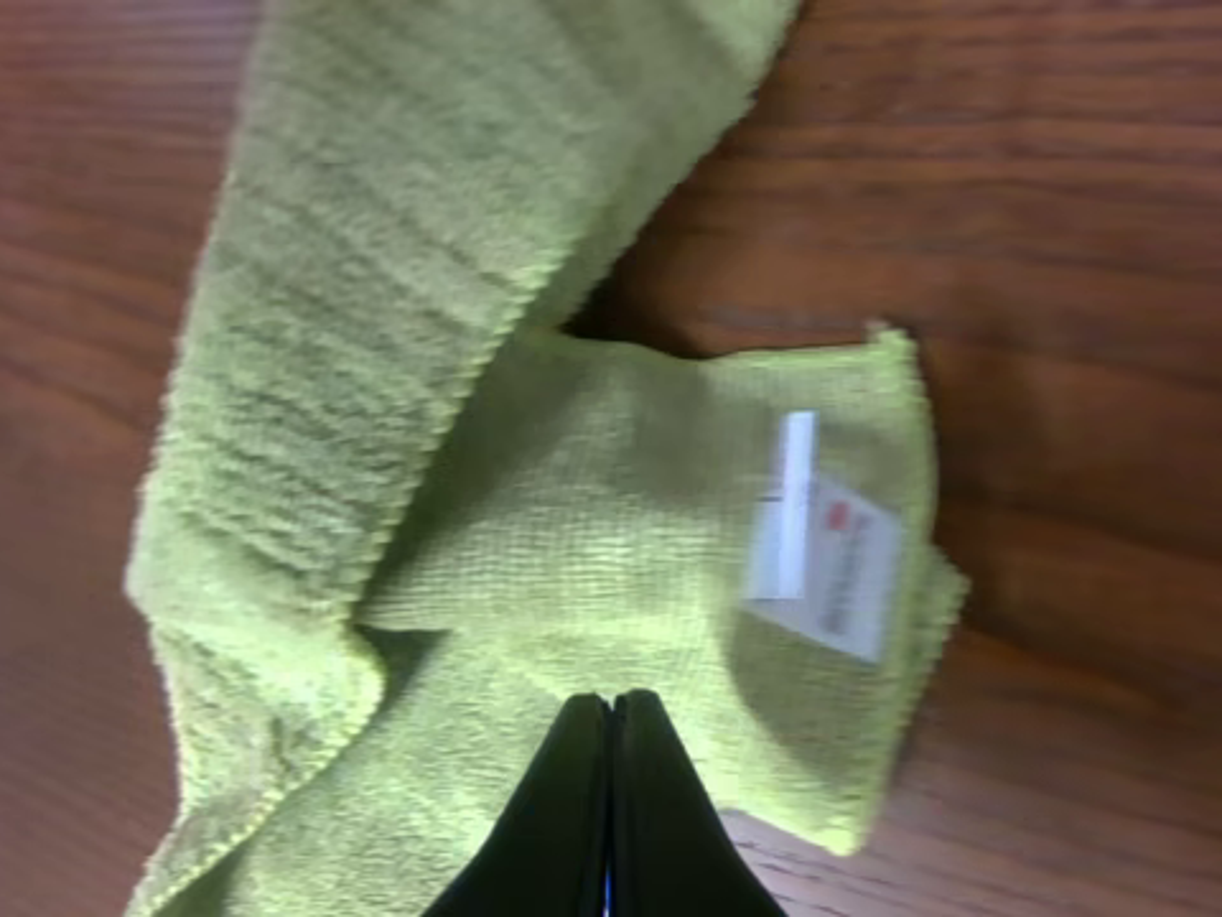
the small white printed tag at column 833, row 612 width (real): 0.8 in.
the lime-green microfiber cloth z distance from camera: 4.9 in.
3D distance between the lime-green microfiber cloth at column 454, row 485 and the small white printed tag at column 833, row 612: 2.3 in.
